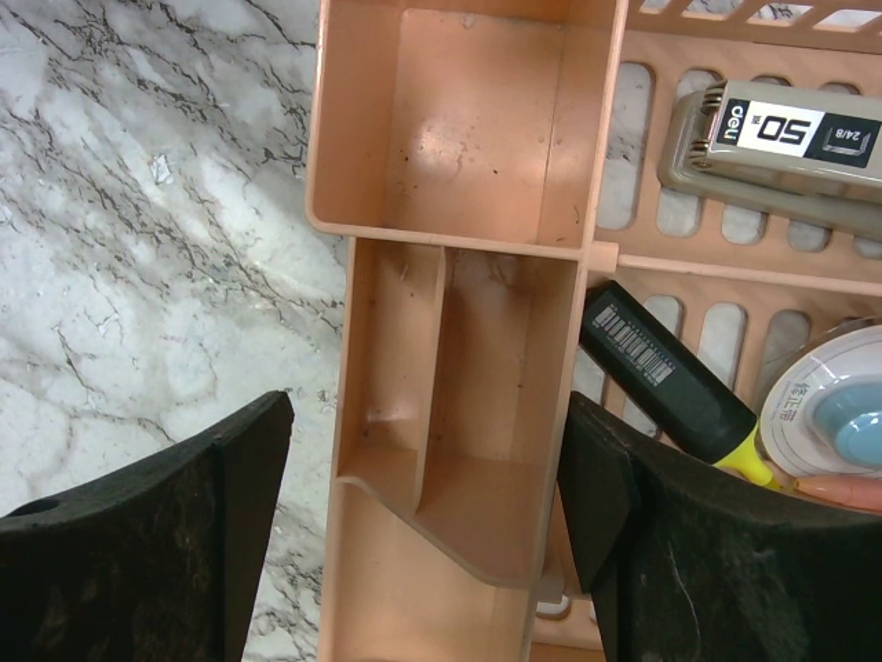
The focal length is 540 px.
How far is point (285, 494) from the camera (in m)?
0.23
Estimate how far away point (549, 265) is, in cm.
16.6
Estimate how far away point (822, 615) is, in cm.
5.2
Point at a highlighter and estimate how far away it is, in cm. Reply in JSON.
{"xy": [666, 379], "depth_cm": 19.1}
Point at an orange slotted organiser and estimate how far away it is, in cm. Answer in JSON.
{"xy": [460, 113], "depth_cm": 19.7}
